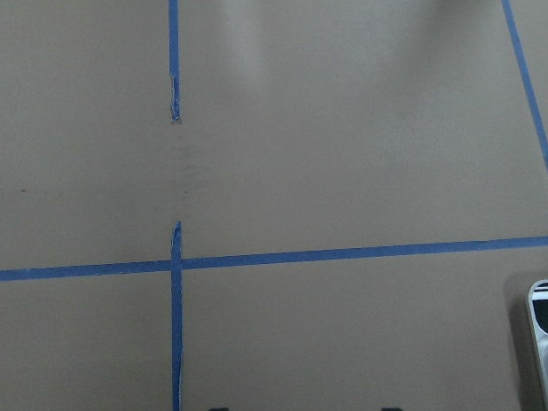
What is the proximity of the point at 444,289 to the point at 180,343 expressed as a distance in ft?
0.841

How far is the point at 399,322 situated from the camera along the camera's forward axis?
1.282ft

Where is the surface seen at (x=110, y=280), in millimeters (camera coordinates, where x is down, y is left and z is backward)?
(70, 152, -383)

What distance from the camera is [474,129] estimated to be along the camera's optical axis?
45.0 centimetres

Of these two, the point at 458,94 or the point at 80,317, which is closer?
the point at 80,317

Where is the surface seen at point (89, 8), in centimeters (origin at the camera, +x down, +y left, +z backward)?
(-21.8, 20.5, -45.6)

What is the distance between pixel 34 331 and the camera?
0.367 m

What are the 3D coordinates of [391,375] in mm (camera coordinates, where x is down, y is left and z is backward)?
(156, -108, -378)

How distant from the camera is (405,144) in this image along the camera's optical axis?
44.0 centimetres

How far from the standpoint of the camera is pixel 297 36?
46.5cm

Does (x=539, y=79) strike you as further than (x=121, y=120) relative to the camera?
Yes

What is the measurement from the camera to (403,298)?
39.7cm

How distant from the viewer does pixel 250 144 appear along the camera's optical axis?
0.428 meters

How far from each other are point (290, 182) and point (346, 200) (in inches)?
2.34

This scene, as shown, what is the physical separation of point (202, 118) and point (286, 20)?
154mm

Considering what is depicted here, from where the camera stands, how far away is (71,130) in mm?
418

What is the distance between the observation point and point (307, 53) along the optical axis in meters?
0.460

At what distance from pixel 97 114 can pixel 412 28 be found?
0.364 meters

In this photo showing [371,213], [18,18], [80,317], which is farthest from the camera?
[18,18]

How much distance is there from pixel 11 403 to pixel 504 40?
2.066 ft

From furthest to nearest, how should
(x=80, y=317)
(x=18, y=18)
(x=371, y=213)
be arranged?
(x=18, y=18) → (x=371, y=213) → (x=80, y=317)

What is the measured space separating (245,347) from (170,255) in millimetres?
110
